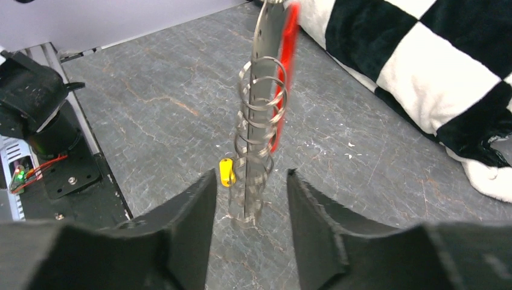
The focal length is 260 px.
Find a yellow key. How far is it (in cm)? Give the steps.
Pixel: (228, 180)
Edges: (224, 158), (228, 186)
Span in the image = sqrt((228 - 224)**2 + (186 - 158)**2) = 28 px
True span ~ 4.6 cm
Depth = focal length * true span / span in the image = 260 * 4.6 / 28 = 42.7 cm
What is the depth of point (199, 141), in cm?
44.1
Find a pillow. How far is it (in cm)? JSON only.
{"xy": [424, 49], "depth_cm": 40.7}
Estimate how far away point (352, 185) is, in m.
0.403
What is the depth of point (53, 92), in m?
0.335
